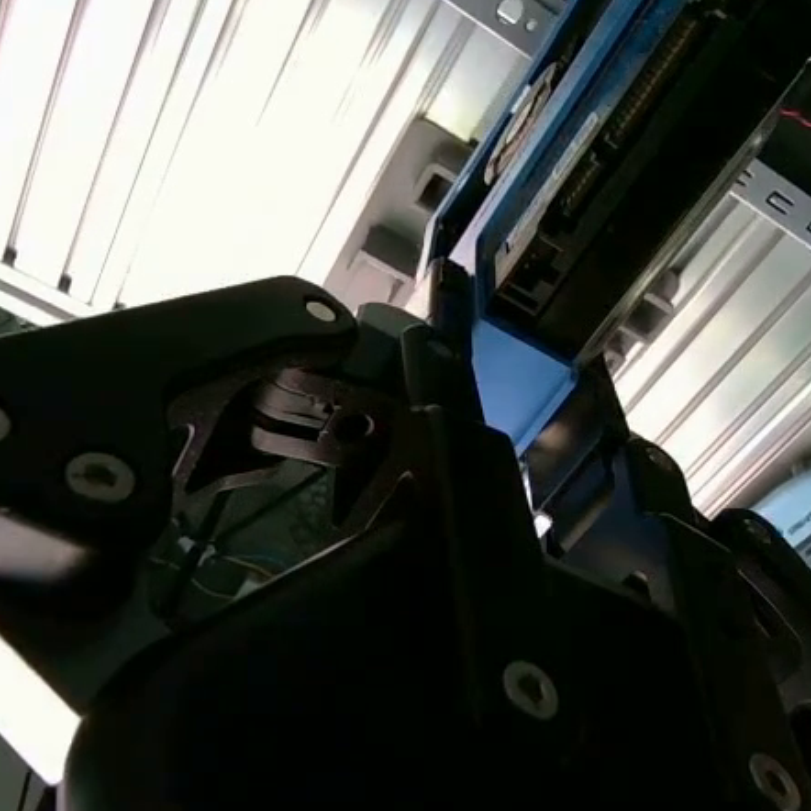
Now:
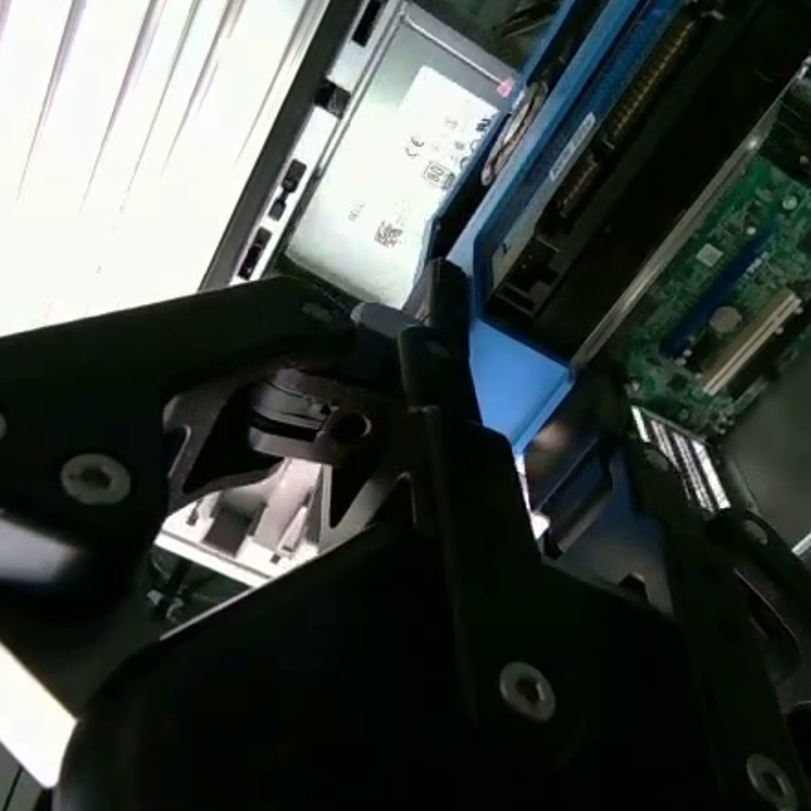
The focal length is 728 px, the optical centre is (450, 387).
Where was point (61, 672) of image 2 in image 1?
on the gripper
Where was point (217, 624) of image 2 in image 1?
on the gripper
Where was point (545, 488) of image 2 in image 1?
moved
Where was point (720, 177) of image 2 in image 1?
moved
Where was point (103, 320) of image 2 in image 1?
on the gripper
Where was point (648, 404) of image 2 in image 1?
out of view
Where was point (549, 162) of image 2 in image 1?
moved
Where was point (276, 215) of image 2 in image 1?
out of view
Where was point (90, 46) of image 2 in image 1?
out of view
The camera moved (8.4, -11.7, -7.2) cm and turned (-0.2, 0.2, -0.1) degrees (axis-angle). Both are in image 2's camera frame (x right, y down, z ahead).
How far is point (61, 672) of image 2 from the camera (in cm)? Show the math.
Match in image 1: it moves with the camera, so can't triangulate
Estimated depth ≈ 6.1 cm
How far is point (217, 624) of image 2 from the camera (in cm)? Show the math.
Match in image 1: it moves with the camera, so can't triangulate
Estimated depth ≈ 6.5 cm
